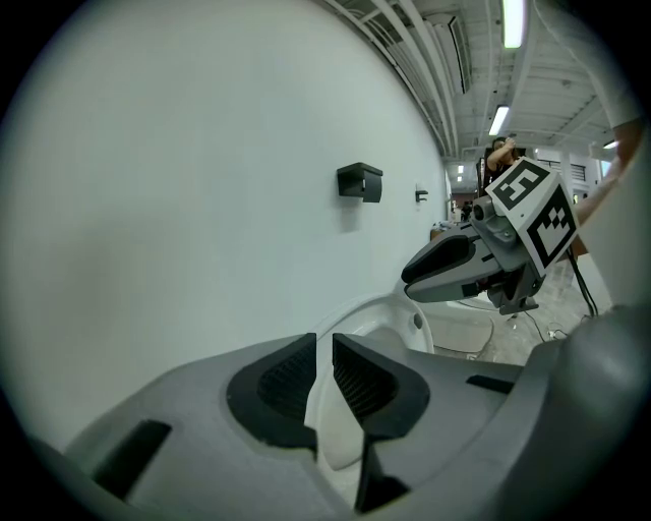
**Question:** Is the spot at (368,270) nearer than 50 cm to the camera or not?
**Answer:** No.

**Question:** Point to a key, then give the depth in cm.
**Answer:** No key in view.

